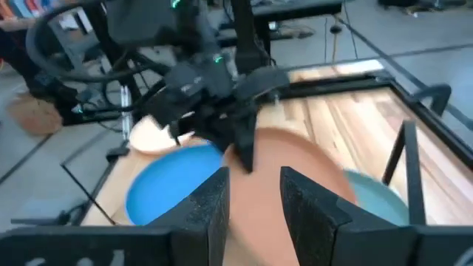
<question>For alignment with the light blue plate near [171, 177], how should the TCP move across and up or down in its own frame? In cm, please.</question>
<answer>12.0 cm left, 15.7 cm down.</answer>
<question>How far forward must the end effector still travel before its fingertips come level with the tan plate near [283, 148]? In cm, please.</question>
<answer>20.4 cm.</answer>
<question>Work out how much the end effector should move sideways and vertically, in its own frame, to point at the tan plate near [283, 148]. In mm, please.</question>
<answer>54 mm right, 78 mm down.</answer>
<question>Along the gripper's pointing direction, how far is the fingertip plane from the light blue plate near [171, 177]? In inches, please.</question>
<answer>10.2 in.</answer>
